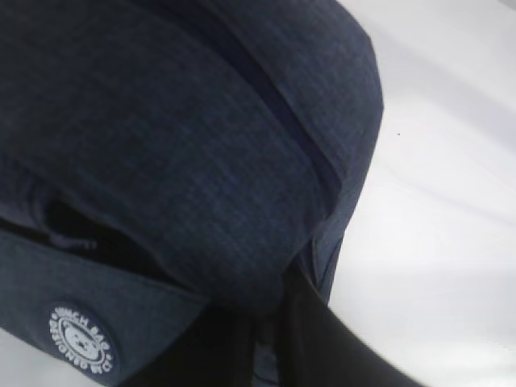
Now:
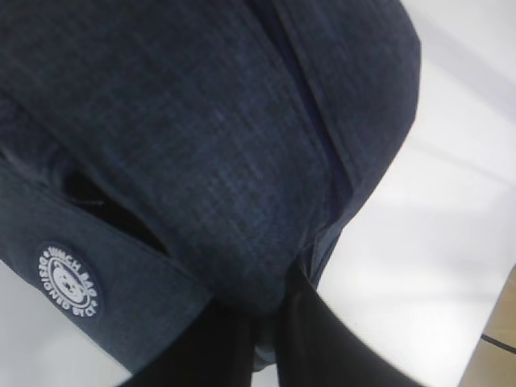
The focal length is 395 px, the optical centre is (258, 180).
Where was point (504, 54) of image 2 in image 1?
out of view
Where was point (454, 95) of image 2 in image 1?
[481, 145]
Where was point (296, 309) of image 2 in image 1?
on the gripper
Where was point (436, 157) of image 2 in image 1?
[472, 214]
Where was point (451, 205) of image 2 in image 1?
[494, 266]
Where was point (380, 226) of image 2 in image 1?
[424, 297]
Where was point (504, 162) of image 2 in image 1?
out of view
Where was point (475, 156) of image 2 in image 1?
[512, 209]
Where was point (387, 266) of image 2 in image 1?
[437, 341]
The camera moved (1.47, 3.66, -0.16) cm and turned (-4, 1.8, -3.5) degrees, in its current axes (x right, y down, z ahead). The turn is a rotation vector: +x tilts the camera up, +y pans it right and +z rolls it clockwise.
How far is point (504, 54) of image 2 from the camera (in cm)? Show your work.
Match in image 1: out of view, so can't triangulate
Depth ≈ 46.6 cm
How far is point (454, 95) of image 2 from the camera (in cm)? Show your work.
Match in image 1: (481, 145)
Lens distortion: small
With the camera's turn undone = (481, 145) rotated by (4, -1.8, 3.5) degrees = (469, 131)
Shift in y = 131 - 95 = 36 px
Pixels from centre = 131 - 180 = -49 px
Depth = (focal length × move down - pixels from centre × move ahead) / shift = (395 × 3.66 - (-49) × (-0.16)) / 36 = (1445.7 - 7.84) / 36 = 1437.86 / 36 = 39.9 cm
